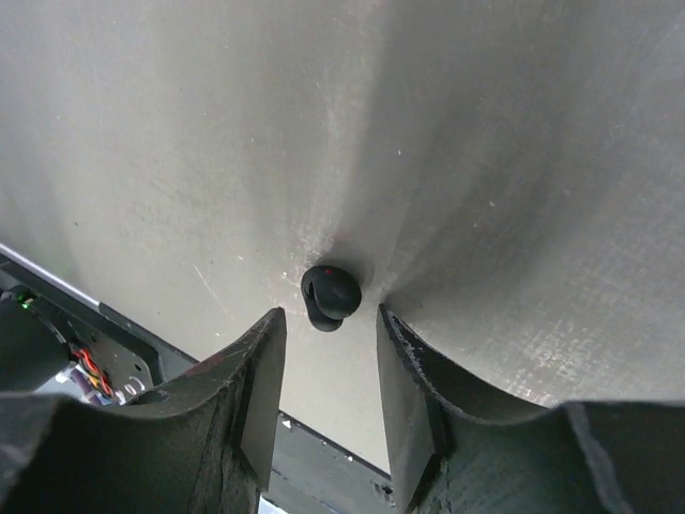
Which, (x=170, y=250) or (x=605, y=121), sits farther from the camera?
(x=170, y=250)

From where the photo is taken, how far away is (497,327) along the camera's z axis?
12.9cm

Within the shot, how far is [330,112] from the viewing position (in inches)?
4.55

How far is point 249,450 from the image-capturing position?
0.08 m

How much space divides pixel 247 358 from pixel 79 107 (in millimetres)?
137

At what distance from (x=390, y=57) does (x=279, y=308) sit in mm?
85

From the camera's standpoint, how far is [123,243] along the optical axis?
209mm

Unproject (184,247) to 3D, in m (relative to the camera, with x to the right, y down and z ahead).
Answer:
(-0.070, -0.006, 0.185)

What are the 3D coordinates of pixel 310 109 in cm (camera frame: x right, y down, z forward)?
(-0.9, -4.2, 11.8)

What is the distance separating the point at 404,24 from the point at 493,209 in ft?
0.16

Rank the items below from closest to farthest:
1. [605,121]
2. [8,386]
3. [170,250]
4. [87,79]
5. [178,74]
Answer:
1. [605,121]
2. [178,74]
3. [87,79]
4. [170,250]
5. [8,386]

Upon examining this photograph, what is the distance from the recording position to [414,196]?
0.387 ft

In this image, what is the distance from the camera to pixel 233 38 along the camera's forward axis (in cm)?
11.7

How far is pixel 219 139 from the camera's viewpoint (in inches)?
5.53

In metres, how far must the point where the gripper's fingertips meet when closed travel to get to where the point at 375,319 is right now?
0.02

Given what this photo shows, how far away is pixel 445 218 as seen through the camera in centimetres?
11.7

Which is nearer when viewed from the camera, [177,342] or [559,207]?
[559,207]

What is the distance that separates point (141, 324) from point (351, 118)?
0.666 feet

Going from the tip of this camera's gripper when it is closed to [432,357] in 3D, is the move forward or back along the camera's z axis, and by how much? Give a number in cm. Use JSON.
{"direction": "back", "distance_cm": 5.1}

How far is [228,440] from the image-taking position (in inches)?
2.63

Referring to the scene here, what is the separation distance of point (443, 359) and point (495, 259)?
3.6 centimetres

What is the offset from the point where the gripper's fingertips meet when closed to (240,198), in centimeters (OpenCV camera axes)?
(-3.3, -4.2, 0.2)

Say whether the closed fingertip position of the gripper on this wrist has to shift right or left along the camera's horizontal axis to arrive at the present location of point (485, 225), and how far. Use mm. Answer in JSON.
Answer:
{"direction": "right", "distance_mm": 42}

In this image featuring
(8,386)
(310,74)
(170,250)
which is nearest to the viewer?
(310,74)

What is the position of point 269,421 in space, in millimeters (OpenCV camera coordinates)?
(-19, 42, 110)

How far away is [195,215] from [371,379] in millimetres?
99
